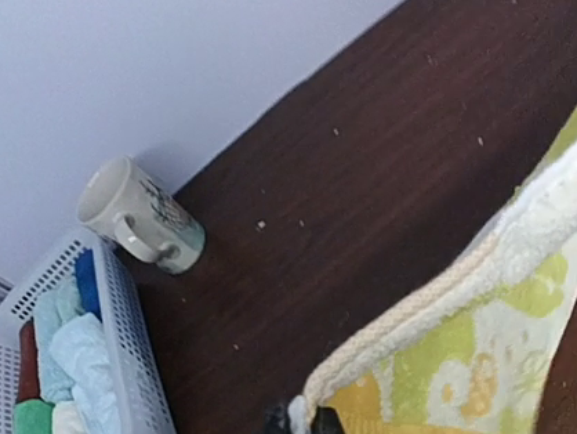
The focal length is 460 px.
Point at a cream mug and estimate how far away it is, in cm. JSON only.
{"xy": [126, 208], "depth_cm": 46.0}
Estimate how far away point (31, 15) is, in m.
0.460
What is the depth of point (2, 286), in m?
0.617
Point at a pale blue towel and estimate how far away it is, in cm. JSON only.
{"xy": [80, 350], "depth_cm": 41.0}
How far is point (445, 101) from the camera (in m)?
0.475
